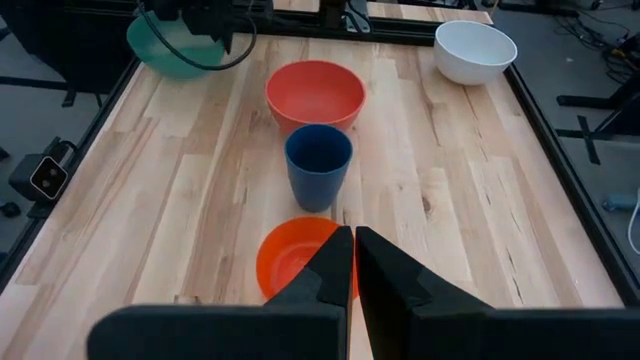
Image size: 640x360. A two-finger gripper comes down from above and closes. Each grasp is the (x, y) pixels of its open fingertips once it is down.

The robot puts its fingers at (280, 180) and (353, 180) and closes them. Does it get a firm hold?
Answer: Yes

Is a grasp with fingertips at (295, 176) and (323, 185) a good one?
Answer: No

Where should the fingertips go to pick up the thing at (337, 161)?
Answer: [[280, 160], [354, 167]]

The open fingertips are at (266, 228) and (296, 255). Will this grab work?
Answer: Yes

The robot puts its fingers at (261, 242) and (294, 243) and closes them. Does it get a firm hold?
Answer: No

